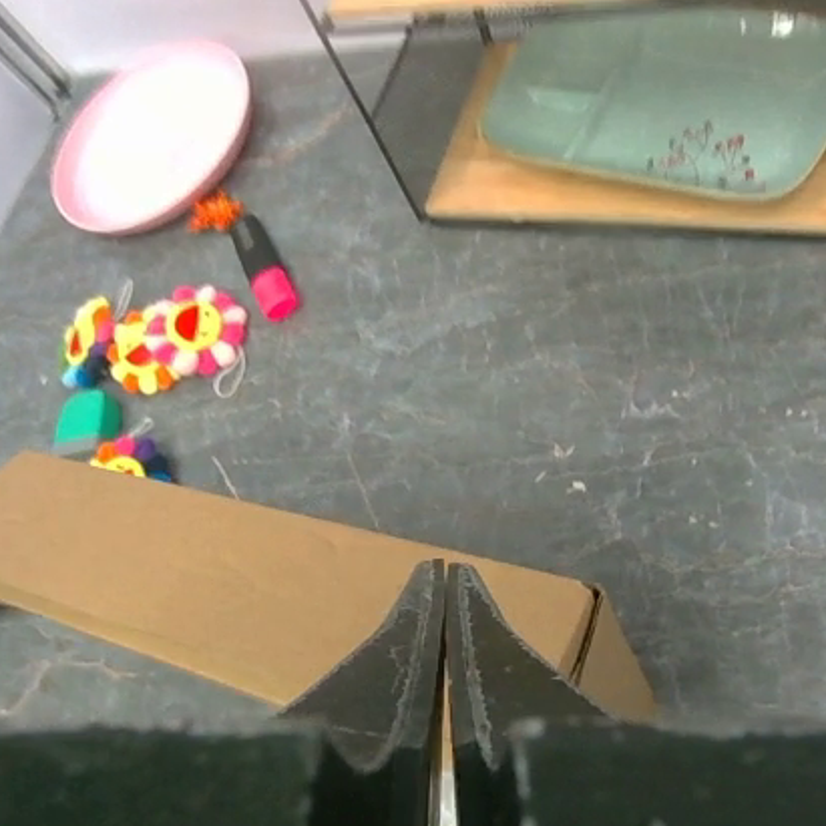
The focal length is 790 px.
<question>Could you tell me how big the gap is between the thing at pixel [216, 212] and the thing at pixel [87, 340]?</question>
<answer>8.6 centimetres</answer>
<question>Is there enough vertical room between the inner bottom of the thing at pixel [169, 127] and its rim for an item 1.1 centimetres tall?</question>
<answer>Yes</answer>
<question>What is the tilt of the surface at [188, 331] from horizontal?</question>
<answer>25°</answer>
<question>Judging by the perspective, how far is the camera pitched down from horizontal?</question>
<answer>55°</answer>
